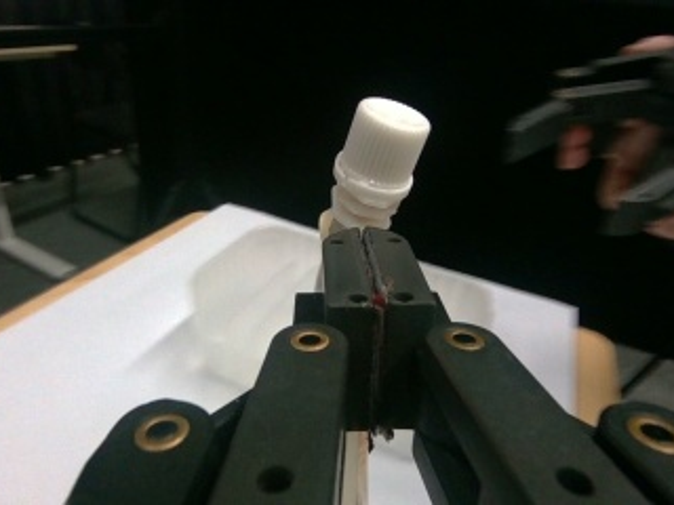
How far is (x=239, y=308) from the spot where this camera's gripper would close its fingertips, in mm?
290

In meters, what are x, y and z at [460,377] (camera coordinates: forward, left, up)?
(0.065, -0.017, -0.018)

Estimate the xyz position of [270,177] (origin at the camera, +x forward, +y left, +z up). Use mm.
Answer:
(1331, 196, 218)

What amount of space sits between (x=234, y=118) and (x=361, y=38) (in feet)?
1.47

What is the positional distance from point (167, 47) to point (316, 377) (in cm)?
147.2

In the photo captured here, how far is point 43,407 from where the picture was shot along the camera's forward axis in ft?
1.16

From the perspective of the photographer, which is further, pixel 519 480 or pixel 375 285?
pixel 375 285

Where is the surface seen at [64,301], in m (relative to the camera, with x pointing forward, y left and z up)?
(0.465, 0.286, -0.052)

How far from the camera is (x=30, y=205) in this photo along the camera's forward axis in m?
2.02

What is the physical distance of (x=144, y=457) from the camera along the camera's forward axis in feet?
0.17

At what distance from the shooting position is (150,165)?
1547 mm

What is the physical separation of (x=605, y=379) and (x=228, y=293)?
1.273 ft

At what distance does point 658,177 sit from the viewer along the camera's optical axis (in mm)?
221

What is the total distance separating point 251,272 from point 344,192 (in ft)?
1.12

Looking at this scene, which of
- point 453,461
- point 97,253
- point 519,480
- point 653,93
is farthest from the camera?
point 97,253

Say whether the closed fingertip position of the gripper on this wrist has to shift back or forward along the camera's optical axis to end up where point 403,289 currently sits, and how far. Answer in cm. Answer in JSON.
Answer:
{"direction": "back", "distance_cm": 3.1}

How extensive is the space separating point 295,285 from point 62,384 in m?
0.22

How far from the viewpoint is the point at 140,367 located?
40.1cm

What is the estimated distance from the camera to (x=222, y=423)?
0.06 metres

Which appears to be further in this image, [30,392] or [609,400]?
[609,400]

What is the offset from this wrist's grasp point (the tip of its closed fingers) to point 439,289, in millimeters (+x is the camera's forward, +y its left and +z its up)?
(314, -89, -27)

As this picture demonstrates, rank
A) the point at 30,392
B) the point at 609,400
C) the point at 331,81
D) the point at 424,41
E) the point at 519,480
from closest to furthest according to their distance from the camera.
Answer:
the point at 519,480 < the point at 30,392 < the point at 609,400 < the point at 424,41 < the point at 331,81

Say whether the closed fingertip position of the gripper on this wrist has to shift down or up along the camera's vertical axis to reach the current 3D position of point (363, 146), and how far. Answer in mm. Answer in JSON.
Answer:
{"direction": "up", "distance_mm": 33}

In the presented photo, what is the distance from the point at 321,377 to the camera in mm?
64

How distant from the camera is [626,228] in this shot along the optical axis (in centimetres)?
22.0

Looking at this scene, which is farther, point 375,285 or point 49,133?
point 49,133

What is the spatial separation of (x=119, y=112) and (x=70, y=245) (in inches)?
22.45
